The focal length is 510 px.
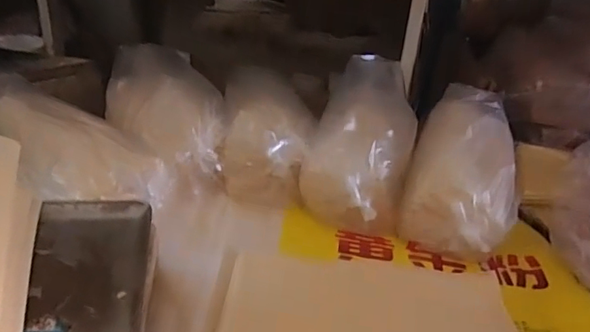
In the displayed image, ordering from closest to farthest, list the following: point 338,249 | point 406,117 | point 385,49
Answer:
1. point 338,249
2. point 406,117
3. point 385,49

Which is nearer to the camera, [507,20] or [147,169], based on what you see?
[147,169]

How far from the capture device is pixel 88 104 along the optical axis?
1.07 meters

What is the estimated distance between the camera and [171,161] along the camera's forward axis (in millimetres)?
706

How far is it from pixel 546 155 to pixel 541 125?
0.322 ft

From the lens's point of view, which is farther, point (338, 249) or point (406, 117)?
point (406, 117)

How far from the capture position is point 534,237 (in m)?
0.75

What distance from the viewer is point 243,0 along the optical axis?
4.933 ft

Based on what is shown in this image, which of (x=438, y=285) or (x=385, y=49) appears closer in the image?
(x=438, y=285)

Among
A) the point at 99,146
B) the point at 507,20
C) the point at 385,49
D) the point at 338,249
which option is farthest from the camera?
the point at 385,49

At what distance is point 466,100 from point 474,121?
64 mm

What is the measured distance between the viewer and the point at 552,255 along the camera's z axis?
711 mm

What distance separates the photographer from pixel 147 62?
2.708 feet

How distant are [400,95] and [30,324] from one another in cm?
62.9

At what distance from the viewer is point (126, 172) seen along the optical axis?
0.61 metres

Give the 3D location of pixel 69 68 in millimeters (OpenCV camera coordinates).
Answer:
(-420, -182, 946)

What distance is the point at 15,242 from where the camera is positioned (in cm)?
44.5

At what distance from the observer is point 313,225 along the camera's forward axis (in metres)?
0.74

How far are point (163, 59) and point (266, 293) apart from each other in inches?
17.05

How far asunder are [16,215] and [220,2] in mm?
1131

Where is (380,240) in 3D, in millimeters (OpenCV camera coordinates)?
(123, 107, 727)

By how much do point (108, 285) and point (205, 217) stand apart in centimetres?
25.1

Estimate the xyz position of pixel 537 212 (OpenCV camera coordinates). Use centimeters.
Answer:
(37.9, 7.3, 79.1)
